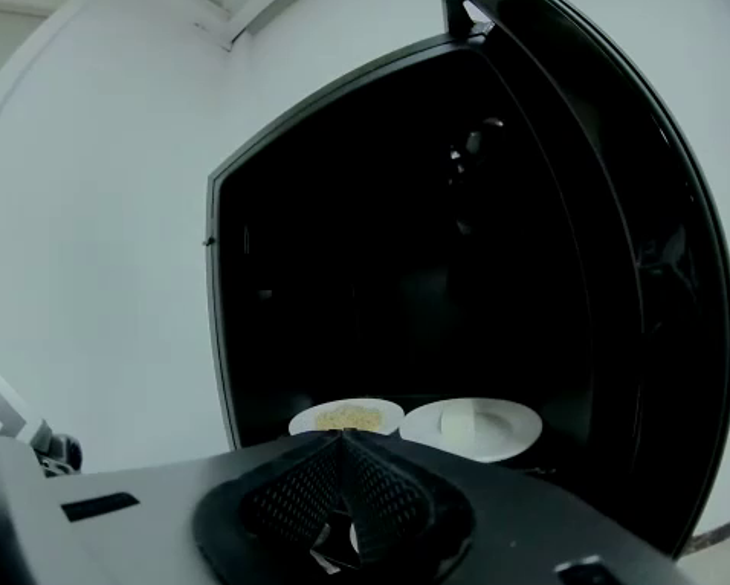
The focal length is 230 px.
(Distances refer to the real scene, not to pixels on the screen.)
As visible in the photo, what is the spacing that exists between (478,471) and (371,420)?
0.227 m

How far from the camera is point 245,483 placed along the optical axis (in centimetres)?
4.6

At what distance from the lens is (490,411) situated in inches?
8.84

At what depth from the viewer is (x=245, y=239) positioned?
275mm

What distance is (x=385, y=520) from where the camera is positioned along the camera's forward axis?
0.199 ft

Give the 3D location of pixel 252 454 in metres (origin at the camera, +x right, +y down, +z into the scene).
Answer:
(-0.038, 0.056, 0.063)

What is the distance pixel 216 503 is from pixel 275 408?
0.261 meters

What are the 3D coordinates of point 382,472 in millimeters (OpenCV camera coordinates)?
(7, 62, 67)

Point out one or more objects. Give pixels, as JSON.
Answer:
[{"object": "open fridge", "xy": [541, 231]}]

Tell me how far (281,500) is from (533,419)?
253mm

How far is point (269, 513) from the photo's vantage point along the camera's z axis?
47mm

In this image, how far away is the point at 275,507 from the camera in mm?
49

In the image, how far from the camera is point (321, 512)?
69 millimetres

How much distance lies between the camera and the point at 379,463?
0.069 m

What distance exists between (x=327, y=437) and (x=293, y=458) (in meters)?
0.024
